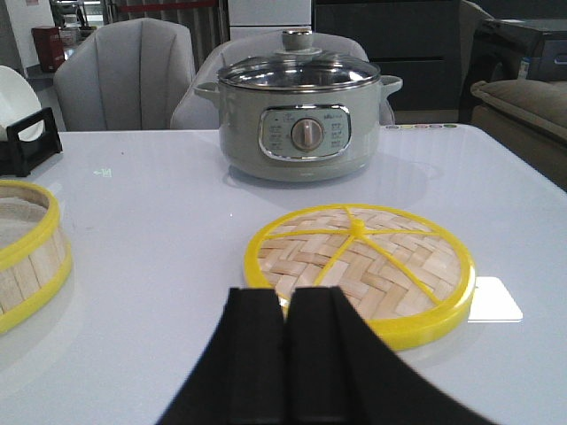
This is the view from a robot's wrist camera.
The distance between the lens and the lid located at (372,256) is 40 centimeters.
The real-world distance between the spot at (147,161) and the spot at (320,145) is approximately 32 centimeters.
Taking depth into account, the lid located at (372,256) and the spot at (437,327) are 8 centimeters apart.
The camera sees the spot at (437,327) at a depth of 34 centimeters.
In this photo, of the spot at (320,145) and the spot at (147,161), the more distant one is the spot at (147,161).
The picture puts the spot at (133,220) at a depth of 54 centimeters.
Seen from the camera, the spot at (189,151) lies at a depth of 76 centimeters.
